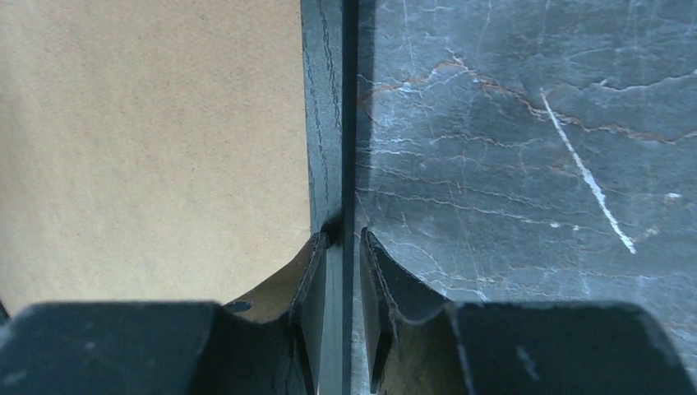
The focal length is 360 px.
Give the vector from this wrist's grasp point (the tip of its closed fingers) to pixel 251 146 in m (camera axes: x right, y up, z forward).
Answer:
(-0.042, 0.041, 0.011)

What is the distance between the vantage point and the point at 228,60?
14.6 centimetres

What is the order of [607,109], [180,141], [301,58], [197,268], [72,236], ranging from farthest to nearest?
[72,236] → [197,268] → [180,141] → [301,58] → [607,109]

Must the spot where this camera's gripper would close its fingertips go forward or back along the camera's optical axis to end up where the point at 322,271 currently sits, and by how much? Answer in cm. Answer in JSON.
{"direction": "back", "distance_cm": 3.3}

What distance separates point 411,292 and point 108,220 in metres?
0.21

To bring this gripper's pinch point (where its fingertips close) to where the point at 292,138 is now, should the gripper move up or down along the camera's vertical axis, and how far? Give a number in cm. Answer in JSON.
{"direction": "up", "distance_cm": 4.2}

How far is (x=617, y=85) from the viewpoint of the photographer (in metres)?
0.11

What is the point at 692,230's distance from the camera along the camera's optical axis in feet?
0.39

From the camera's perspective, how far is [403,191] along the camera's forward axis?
147 mm

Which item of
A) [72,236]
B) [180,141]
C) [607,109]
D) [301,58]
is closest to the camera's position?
[607,109]

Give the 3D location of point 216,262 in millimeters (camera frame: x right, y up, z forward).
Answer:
(-73, -36, 200)

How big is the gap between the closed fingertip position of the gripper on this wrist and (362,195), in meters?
0.02

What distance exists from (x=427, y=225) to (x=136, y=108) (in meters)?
0.15

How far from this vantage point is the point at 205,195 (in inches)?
7.22

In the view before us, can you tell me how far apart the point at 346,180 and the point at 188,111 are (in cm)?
8.3

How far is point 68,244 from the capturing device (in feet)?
0.80

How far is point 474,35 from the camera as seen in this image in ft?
0.37

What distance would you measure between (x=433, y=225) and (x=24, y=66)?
224 millimetres

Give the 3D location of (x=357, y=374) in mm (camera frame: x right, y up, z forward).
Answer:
(6, -100, 202)

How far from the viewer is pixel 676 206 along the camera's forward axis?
0.12 metres

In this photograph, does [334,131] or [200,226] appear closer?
[334,131]

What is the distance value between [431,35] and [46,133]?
221 millimetres

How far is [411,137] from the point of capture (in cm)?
13.6

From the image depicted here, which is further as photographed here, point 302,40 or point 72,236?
point 72,236

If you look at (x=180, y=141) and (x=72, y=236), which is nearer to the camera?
(x=180, y=141)

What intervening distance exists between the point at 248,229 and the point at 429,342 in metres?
0.15

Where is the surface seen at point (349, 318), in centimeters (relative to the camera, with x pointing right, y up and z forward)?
(0.2, -6.1, 18.1)
